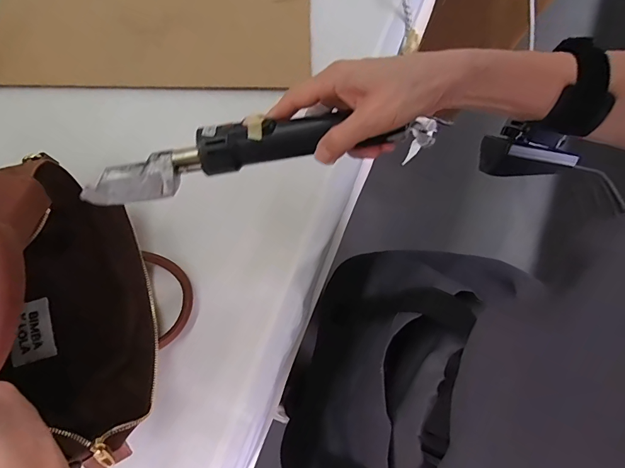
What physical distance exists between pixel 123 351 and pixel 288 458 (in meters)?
0.414

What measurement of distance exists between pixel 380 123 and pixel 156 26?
0.358 metres

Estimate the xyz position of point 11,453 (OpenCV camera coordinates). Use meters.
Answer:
(-0.173, 0.126, 0.216)

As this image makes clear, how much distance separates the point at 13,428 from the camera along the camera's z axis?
0.226m

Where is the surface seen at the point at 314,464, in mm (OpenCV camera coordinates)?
(1, 324, 553)

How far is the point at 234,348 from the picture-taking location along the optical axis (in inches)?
16.01

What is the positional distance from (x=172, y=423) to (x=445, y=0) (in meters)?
1.054

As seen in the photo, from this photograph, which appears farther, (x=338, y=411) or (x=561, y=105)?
(x=338, y=411)

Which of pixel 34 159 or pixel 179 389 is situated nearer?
pixel 34 159

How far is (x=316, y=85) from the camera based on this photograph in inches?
11.43

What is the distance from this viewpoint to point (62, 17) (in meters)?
0.444

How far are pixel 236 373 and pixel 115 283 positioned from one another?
0.157 metres

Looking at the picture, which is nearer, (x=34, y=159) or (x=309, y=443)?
(x=34, y=159)

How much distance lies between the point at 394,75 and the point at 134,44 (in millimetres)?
360

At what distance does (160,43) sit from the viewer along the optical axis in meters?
0.473

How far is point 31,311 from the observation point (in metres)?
0.382

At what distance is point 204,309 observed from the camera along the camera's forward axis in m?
0.409

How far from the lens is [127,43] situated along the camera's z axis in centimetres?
47.0

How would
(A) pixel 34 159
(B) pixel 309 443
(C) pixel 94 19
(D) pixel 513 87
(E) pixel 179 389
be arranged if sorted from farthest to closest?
(B) pixel 309 443 → (C) pixel 94 19 → (E) pixel 179 389 → (A) pixel 34 159 → (D) pixel 513 87

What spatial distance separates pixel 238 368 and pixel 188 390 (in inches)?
2.13

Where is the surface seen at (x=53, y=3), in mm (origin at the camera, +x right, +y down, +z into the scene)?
(-303, -269, 441)

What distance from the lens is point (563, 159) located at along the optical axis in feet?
1.095

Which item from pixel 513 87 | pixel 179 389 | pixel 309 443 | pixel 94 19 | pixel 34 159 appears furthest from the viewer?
pixel 309 443
